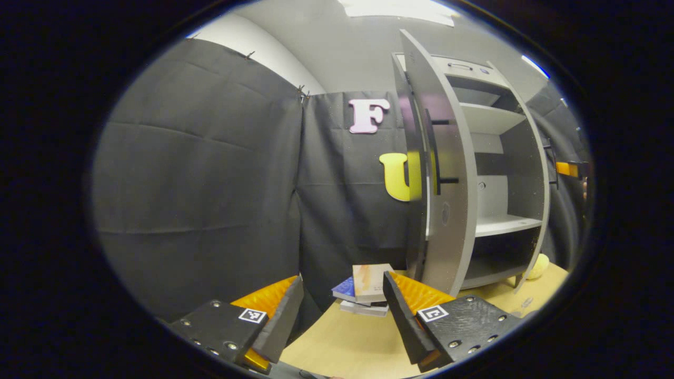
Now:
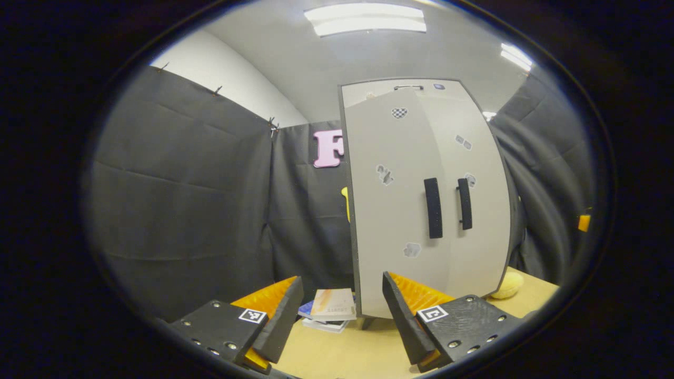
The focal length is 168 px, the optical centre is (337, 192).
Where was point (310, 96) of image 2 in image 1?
[335, 71]
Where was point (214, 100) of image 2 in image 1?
[246, 63]
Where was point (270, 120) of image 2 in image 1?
[300, 87]
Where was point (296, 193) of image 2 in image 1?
[330, 159]
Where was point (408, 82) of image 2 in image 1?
[457, 58]
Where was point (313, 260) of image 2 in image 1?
[344, 231]
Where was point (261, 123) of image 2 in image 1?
[291, 89]
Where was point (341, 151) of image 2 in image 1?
[379, 119]
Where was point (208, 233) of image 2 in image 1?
[231, 196]
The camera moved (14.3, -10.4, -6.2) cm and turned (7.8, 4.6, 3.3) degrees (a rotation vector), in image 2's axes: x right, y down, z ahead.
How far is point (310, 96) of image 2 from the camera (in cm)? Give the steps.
Same point in image 1: (335, 71)
Lens distortion: too large to triangulate
Depth by eye ≈ 257.7 cm
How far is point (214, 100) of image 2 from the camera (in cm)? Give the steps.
Same point in image 1: (246, 63)
Lens distortion: too large to triangulate
Depth by eye ≈ 75.6 cm
